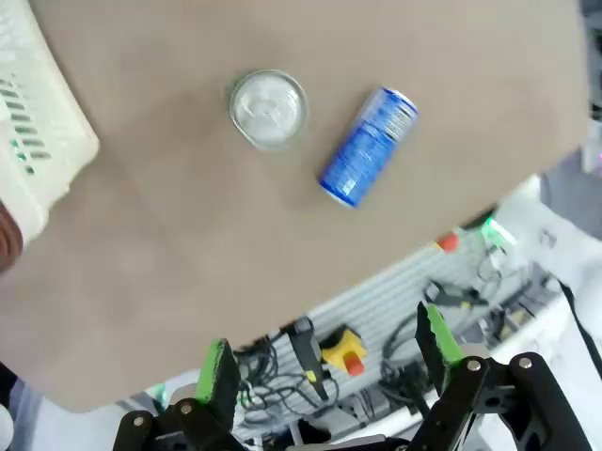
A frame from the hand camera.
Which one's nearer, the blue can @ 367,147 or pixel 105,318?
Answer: The closer one is the blue can @ 367,147.
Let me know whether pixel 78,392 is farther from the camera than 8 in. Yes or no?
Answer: yes
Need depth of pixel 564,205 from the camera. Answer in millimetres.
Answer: About 2241 mm.
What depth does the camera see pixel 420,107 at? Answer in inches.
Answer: Estimated at 15.3 in.
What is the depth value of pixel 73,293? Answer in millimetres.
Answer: 370 mm from the camera.
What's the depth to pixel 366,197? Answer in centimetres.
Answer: Somewhere near 43.2 cm.
